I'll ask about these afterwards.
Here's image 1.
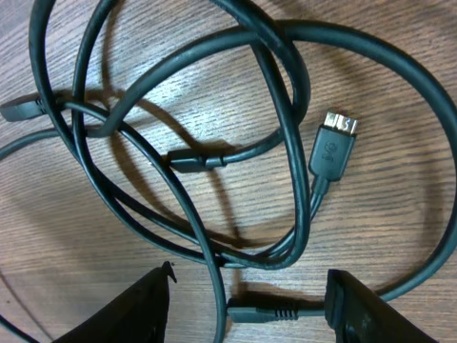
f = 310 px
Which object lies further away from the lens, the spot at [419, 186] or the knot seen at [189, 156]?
The knot seen at [189, 156]
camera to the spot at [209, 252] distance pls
157 millimeters
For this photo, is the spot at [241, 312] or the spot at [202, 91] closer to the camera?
The spot at [202, 91]
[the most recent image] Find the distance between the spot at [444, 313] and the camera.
131 millimeters
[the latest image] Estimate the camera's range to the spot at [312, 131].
130 millimeters
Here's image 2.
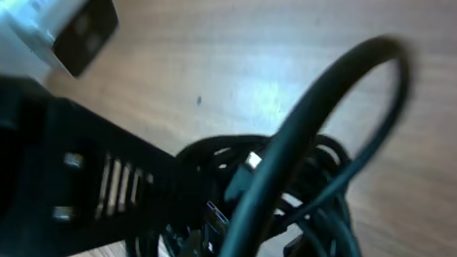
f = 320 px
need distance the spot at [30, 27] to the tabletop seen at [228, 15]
328 millimeters
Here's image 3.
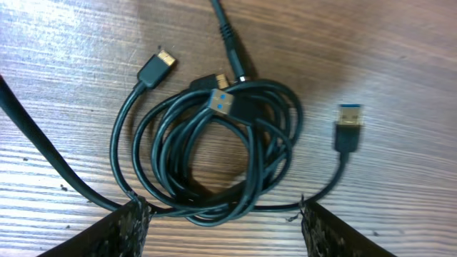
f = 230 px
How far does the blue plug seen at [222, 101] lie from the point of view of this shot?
138 millimeters
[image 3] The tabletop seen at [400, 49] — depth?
197 millimeters
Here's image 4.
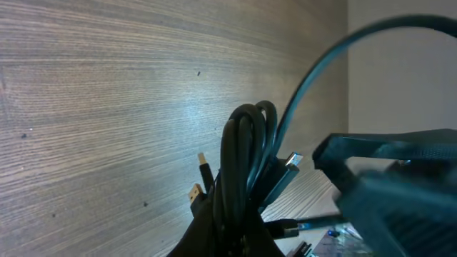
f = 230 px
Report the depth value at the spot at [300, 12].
541 millimeters
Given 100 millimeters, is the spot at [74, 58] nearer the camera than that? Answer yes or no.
No
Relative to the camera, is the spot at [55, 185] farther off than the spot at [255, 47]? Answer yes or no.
No
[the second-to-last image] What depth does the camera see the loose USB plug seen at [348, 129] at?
208 millimeters
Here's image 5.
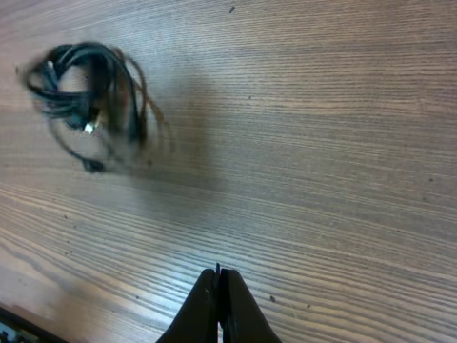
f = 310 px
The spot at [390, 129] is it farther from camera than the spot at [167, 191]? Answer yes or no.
No
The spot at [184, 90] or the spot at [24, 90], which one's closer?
The spot at [184, 90]
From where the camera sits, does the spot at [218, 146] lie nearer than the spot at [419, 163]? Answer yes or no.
No
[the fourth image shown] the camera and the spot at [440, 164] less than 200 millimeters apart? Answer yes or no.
Yes
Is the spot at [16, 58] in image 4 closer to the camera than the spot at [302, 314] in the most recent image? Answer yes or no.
Yes
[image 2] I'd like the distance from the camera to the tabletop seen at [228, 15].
426 millimeters
